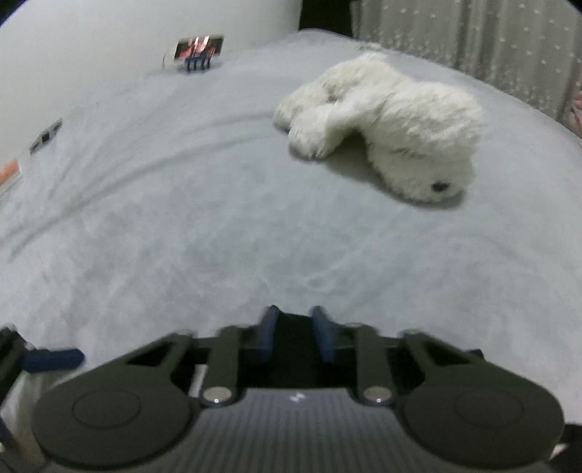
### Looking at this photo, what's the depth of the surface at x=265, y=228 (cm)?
It's about 22.7 centimeters away.

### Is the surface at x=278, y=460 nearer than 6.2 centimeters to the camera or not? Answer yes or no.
yes

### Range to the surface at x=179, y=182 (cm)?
27.1 centimeters from the camera.

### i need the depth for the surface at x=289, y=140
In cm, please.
Maybe 29.9 centimeters.

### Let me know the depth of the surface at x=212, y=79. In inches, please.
It's roughly 21.7 inches from the lens.

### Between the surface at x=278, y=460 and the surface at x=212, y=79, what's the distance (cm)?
Looks like 72.1 centimeters.

